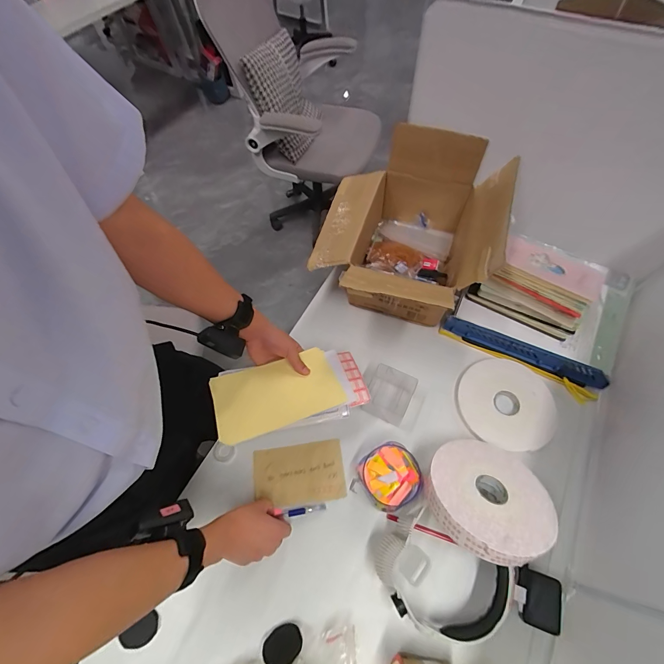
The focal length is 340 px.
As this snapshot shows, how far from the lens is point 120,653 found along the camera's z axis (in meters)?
0.50

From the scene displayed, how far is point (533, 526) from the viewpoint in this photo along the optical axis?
476 millimetres

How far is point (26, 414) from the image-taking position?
0.805 feet

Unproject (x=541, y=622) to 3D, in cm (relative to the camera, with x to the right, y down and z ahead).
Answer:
(30.2, 41.9, 48.9)

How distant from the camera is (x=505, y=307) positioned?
66.7 cm

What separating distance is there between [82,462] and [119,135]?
0.30 meters

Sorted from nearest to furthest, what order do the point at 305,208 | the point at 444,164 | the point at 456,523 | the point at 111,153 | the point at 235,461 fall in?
the point at 111,153, the point at 456,523, the point at 235,461, the point at 444,164, the point at 305,208

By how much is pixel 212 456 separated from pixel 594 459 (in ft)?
2.25

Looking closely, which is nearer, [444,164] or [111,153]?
[111,153]

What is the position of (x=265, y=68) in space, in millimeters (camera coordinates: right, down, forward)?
(-224, -891, 1147)

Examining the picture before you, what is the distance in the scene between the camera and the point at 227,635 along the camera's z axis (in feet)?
1.68

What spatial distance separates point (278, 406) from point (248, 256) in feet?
4.26

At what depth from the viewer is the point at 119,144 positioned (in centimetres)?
29.2

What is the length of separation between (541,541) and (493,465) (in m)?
0.12

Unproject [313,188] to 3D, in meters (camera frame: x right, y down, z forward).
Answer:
(-0.092, -0.727, 1.719)

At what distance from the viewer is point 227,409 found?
570mm

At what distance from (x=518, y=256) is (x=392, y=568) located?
1.850 feet

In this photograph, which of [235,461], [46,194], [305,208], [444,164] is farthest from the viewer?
[305,208]

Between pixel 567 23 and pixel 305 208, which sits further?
pixel 305 208

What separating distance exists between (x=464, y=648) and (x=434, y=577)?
89 mm

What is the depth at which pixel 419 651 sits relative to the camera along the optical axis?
496 millimetres

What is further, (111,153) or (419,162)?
(419,162)

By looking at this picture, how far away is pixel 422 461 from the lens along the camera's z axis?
0.61 metres
